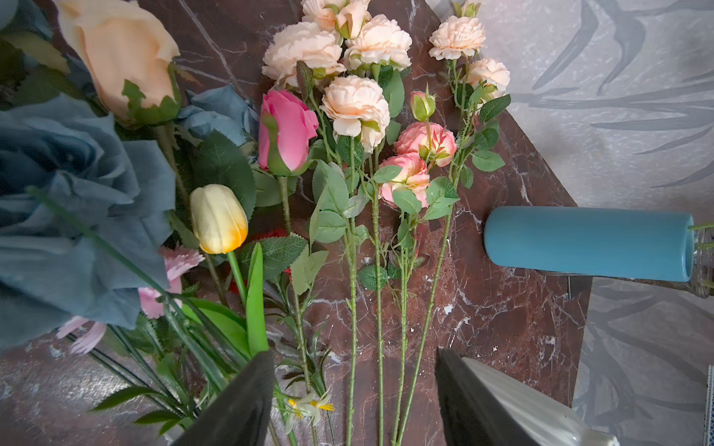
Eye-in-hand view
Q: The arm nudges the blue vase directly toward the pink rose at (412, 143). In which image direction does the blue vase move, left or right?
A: Left
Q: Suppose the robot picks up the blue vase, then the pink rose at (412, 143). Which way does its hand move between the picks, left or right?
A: Left
